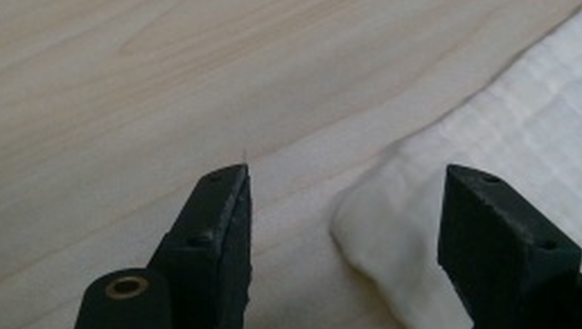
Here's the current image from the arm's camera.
What's the distance from my viewpoint to the cloth @ 368,226?
=> It's about 126 millimetres away.
In three-dimensional space, how far apart are the cloth @ 368,226 and the spot at 470,28?
=> I'd say 75 millimetres.
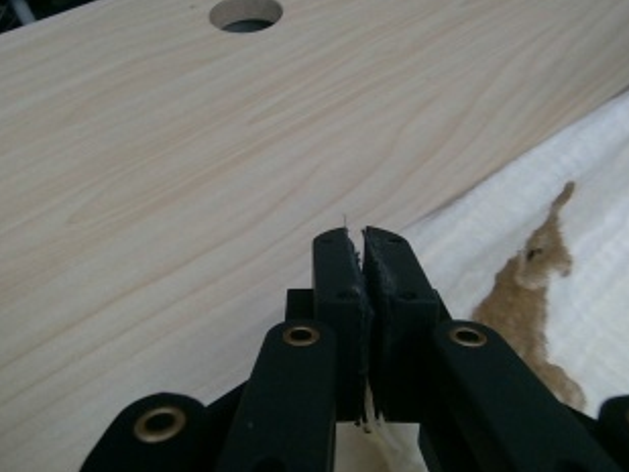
What's the distance from my viewpoint to the spot at 196,265?
=> It's about 185 millimetres away.
In three-dimensional space, how far apart are the spot at 587,74 and the spot at 94,202?
=> I'd say 277 millimetres.
